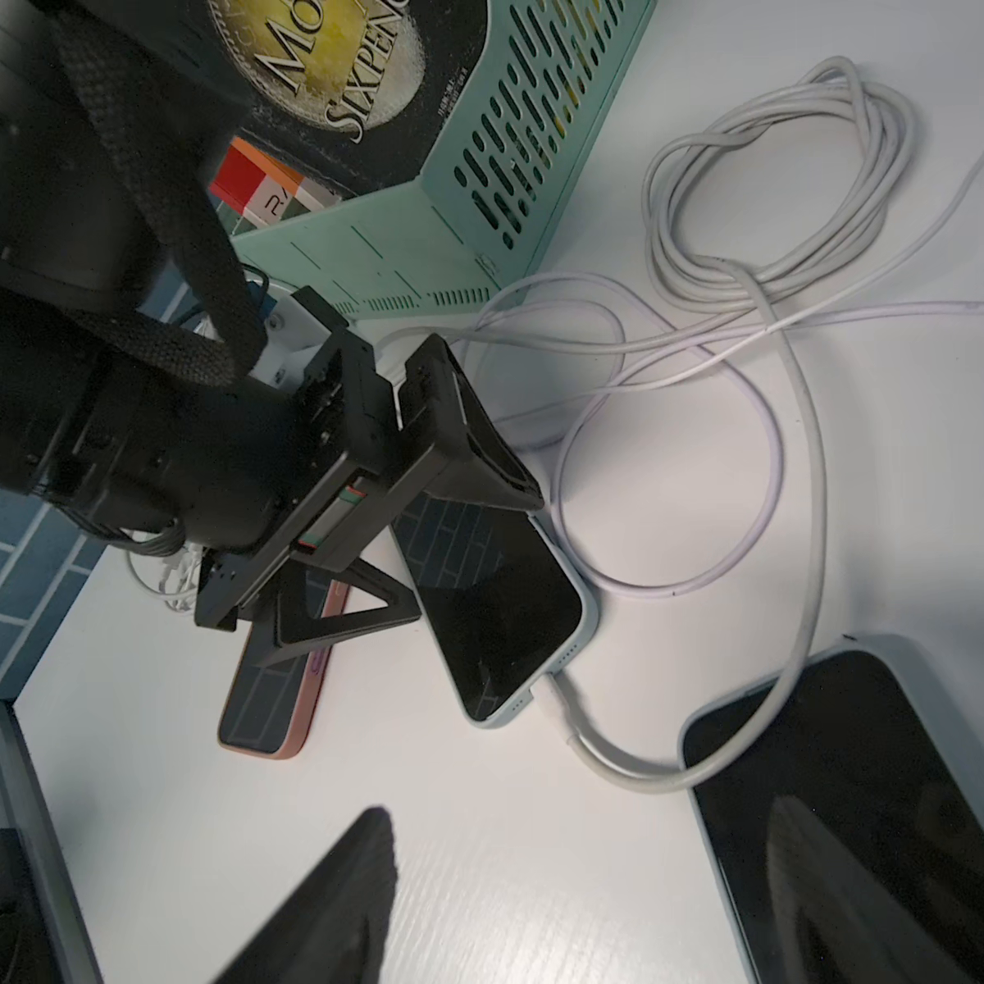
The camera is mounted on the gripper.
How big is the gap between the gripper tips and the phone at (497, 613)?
159 mm
